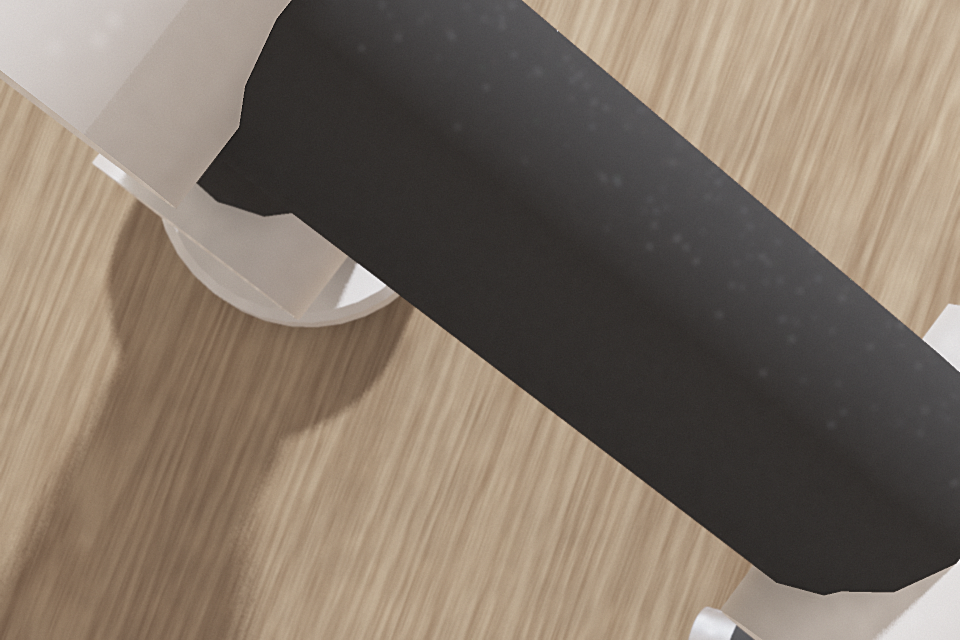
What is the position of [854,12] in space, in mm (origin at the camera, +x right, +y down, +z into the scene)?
(159, -130, 1034)

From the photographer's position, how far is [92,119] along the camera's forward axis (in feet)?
1.620

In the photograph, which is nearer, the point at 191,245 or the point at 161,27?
the point at 161,27

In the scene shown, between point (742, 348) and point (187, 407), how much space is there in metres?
0.493

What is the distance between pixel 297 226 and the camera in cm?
84.2

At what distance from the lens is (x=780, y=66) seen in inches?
40.66

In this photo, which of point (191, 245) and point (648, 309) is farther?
point (191, 245)

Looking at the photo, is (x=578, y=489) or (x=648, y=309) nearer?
(x=648, y=309)

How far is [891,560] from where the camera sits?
59.5cm

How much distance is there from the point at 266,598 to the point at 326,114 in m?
0.521

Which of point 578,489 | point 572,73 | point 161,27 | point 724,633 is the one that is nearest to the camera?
point 161,27

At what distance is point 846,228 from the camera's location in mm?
1028

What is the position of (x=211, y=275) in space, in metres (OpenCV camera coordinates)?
(-0.109, -0.018, 0.992)

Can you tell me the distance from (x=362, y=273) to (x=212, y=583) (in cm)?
14.6

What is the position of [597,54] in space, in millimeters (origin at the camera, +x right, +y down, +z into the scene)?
(50, -113, 1033)

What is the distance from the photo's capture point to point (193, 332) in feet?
3.363

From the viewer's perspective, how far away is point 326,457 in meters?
1.021

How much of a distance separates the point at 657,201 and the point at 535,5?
1.612 ft

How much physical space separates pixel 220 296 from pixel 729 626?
0.803 feet

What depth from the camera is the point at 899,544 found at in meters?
0.593

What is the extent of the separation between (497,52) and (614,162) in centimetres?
3.8

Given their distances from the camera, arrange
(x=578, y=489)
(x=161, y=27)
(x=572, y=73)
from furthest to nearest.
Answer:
(x=578, y=489)
(x=572, y=73)
(x=161, y=27)

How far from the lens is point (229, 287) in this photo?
991mm
